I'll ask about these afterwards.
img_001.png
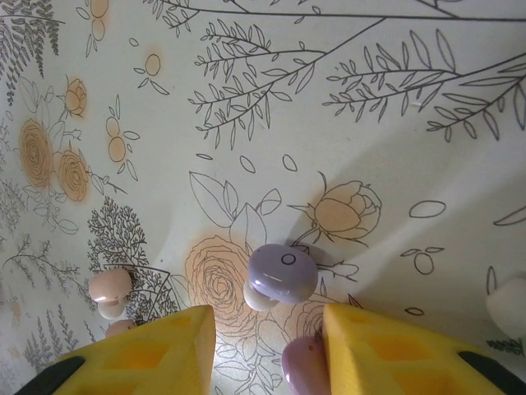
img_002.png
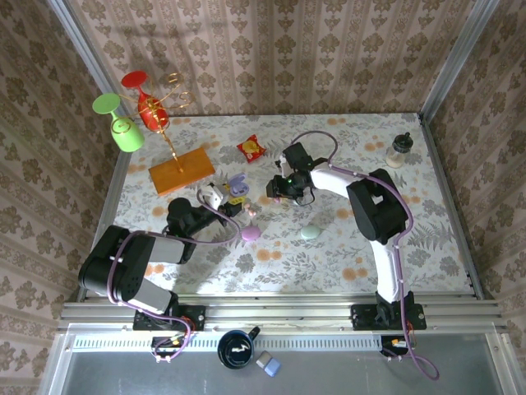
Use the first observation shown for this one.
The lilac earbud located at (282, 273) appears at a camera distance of 9 cm.
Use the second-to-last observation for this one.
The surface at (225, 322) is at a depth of 12 cm.
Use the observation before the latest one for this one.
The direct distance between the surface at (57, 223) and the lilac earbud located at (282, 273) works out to 16 cm.
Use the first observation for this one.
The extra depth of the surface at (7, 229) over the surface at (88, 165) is 7 cm.
